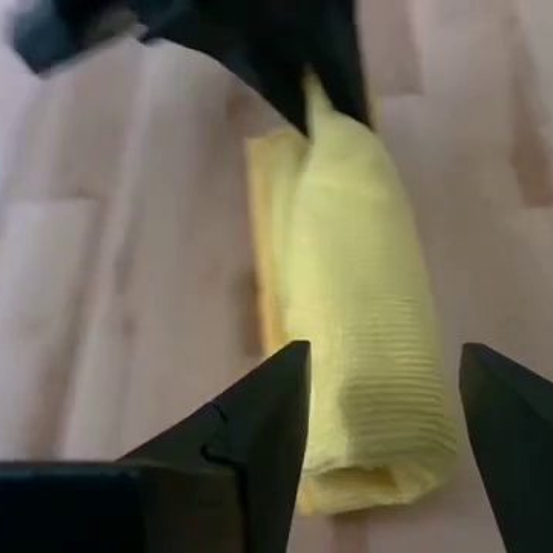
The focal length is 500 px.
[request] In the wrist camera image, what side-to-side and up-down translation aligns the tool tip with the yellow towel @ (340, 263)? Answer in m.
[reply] left: 0.013 meters, up: 0.011 meters
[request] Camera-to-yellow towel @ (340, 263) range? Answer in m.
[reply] 0.143 meters
